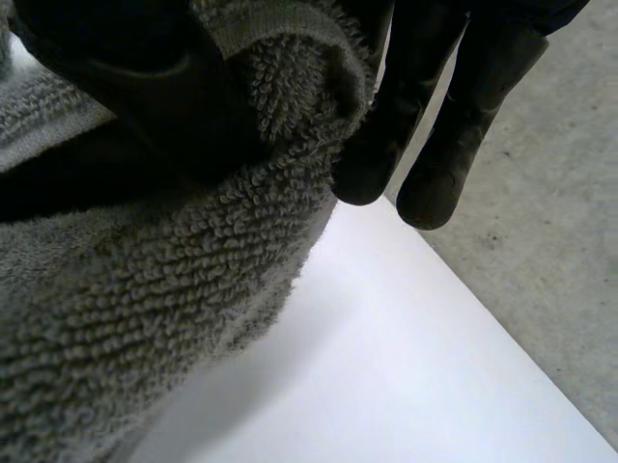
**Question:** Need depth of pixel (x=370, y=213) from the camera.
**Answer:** 53.9 centimetres.

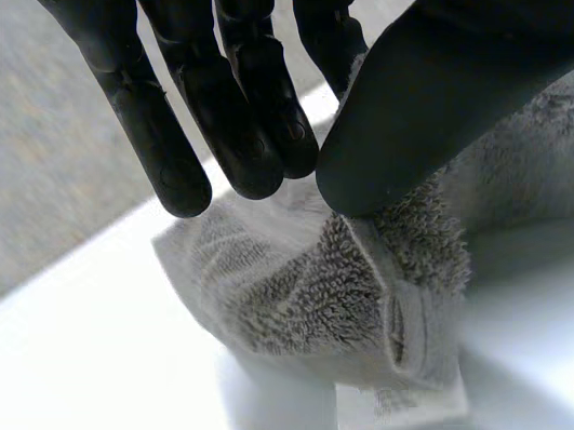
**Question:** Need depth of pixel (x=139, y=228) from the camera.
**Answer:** 56.2 centimetres.

